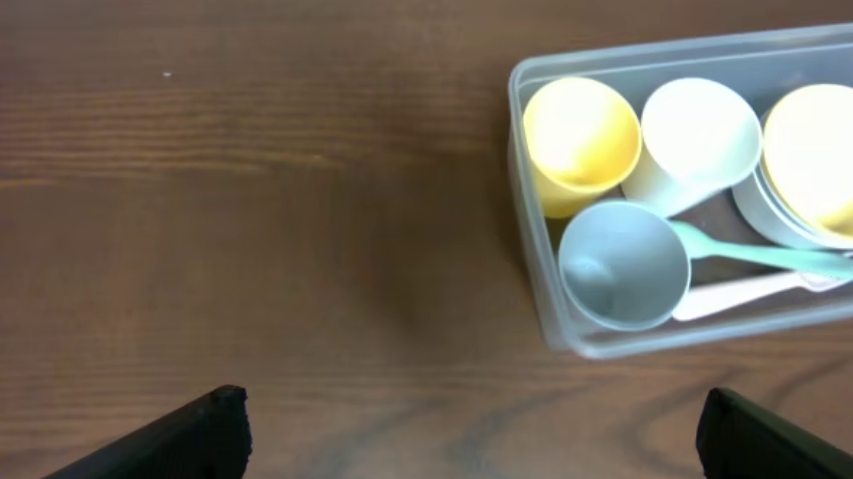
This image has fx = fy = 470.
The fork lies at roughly 0.344 m from the camera.
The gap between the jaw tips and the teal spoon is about 0.363 m.
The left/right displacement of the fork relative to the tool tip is 0.179 m right.
